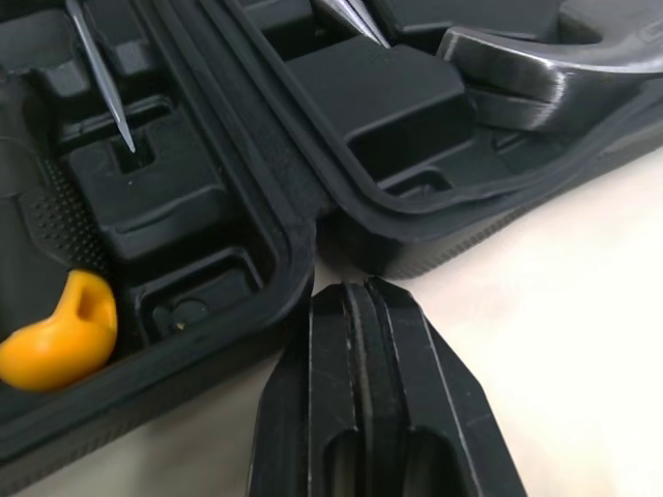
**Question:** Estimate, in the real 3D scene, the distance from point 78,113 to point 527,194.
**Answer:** 0.119 m

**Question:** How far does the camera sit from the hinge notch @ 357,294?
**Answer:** Around 0.083 m.

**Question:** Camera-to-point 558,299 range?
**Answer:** I'd estimate 0.099 m.

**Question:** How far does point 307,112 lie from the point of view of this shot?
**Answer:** About 0.094 m from the camera.

